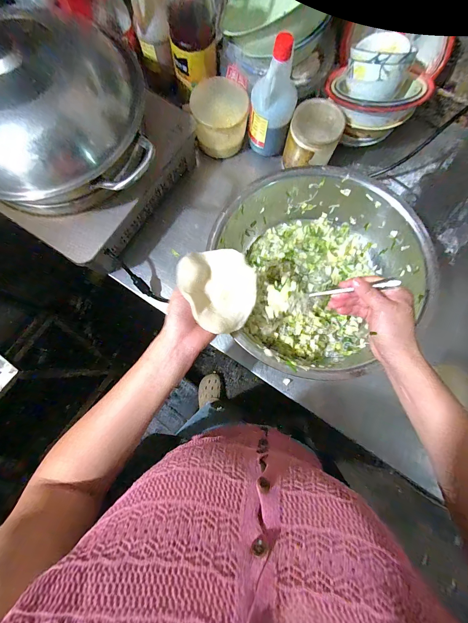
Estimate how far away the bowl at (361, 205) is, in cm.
53.8
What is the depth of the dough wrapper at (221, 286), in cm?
41.7
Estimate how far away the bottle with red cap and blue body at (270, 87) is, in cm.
54.9
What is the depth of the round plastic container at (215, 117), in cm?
61.3
